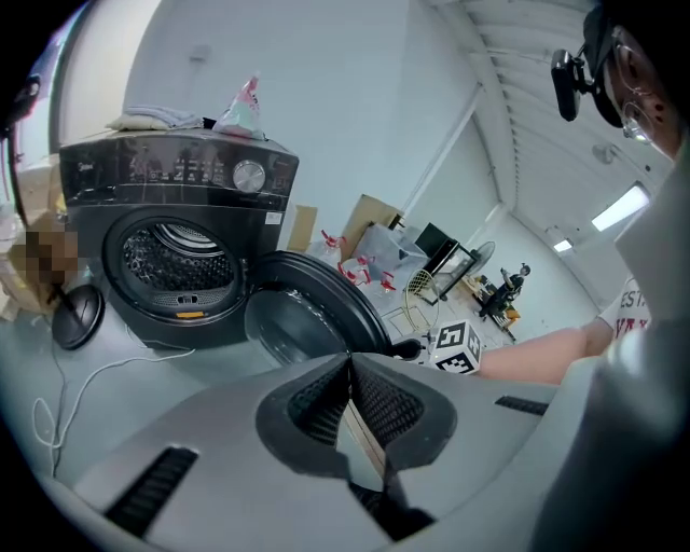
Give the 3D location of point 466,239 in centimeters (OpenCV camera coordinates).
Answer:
(302.2, -85.7, 352.4)

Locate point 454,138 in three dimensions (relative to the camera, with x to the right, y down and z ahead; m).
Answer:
(1.096, -1.378, 1.182)

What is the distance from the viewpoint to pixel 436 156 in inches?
51.78

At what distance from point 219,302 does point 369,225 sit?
4.549 ft

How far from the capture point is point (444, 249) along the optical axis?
198.0 cm

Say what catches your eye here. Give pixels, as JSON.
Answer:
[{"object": "open drum", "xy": [174, 264]}, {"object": "door", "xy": [314, 318]}]

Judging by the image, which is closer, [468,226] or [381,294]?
[381,294]

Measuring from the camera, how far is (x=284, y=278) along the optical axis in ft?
1.07

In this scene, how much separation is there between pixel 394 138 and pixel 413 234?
1.42 meters

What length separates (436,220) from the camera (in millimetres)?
2276

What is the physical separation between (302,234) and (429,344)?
1.18 m

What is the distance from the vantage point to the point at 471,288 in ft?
10.79

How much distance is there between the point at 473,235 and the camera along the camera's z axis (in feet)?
12.02

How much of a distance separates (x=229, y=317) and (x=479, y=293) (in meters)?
5.03

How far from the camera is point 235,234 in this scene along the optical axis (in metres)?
0.35

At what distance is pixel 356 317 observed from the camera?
0.28 meters

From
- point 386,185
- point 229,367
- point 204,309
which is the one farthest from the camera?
point 386,185

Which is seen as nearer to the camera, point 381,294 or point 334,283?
point 334,283
